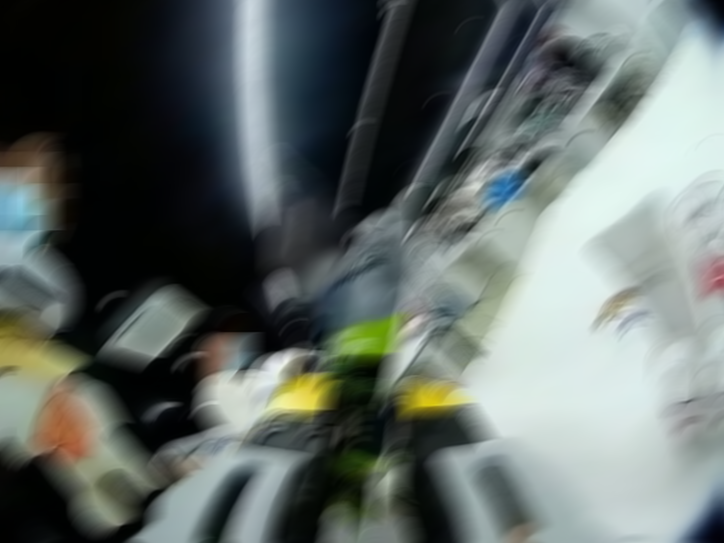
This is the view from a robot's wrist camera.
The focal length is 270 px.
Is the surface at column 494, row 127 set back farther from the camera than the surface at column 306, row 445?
yes
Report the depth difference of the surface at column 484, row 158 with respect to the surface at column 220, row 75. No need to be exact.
Subtracting the depth of the surface at column 220, row 75 from that of the surface at column 484, row 158 gives 3.7 m.
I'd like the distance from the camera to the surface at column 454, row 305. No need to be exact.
Looking through the camera, the surface at column 454, row 305 is about 3.9 m away.
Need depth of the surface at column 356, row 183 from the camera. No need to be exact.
Looking through the camera, the surface at column 356, row 183 is about 4.1 m away.
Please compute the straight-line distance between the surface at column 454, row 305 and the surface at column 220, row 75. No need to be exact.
The straight-line distance between the surface at column 454, row 305 and the surface at column 220, row 75 is 4.0 m.
